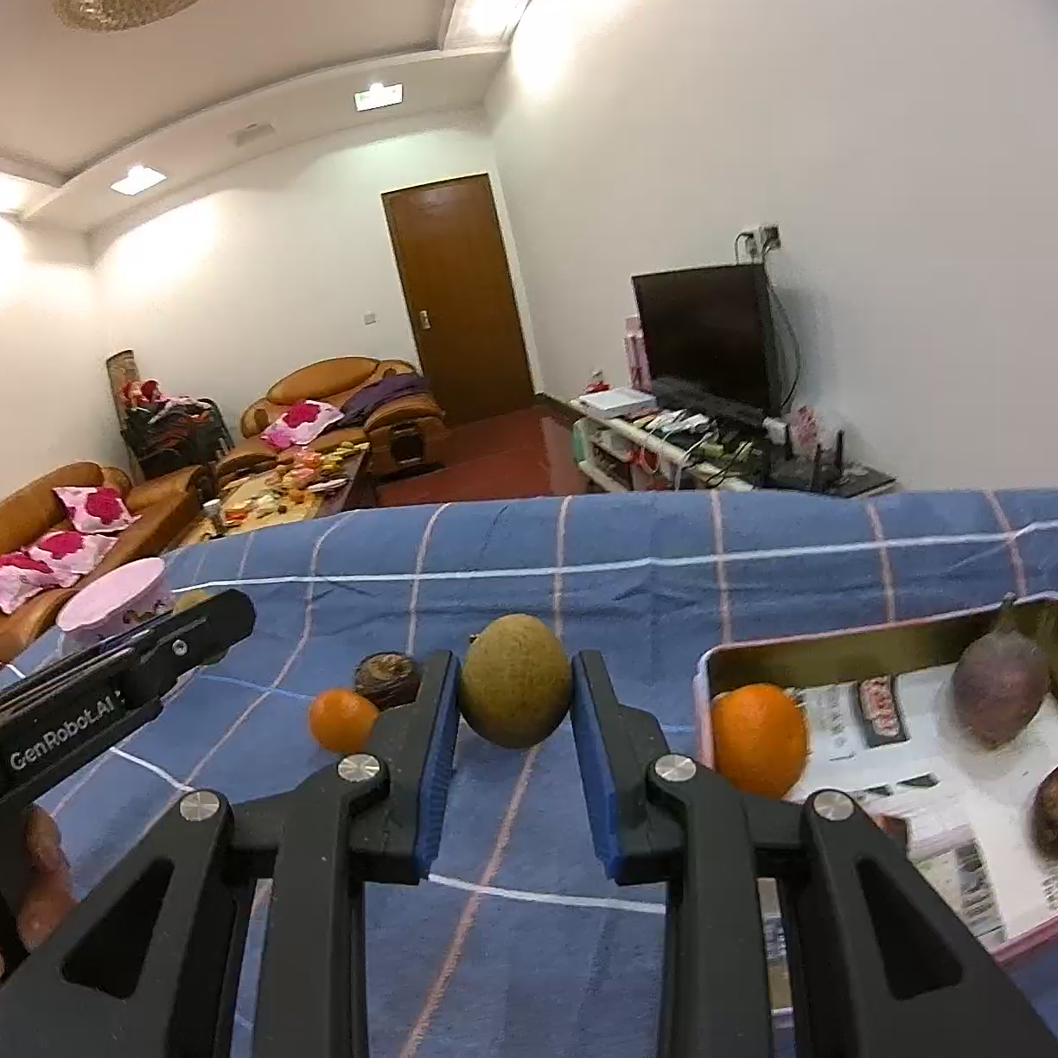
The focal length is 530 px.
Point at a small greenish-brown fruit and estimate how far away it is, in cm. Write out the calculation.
Position in the image: (515, 673)
Edge pixels: (515, 615), (515, 748)
Apparent size = 748 - 615 = 133 px
Actual size ≈ 2.9 cm
Distance = focal length * actual size / apparent size = 530 * 2.9 / 133 = 11.6 cm
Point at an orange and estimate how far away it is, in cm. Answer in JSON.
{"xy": [755, 720], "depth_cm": 16.6}
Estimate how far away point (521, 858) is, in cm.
17.8
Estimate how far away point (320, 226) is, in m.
3.552
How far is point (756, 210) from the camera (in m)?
1.270
